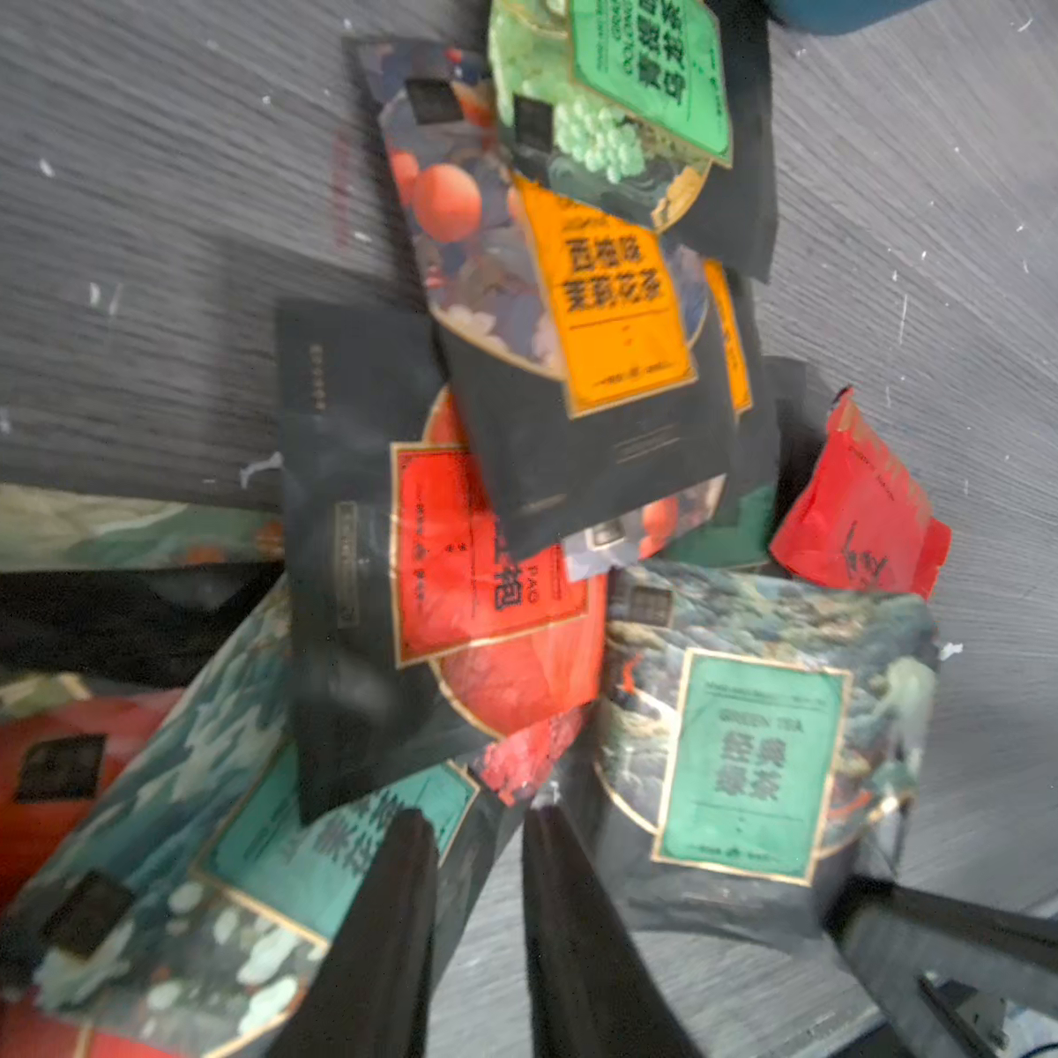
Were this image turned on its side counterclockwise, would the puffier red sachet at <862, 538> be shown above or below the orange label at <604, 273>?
above
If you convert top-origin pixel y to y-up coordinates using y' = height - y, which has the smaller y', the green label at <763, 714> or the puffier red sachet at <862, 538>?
the green label
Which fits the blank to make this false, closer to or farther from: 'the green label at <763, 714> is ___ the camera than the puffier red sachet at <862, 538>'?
farther from
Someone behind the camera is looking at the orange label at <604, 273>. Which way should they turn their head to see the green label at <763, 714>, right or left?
right
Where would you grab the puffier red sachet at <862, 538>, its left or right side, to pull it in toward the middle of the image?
left
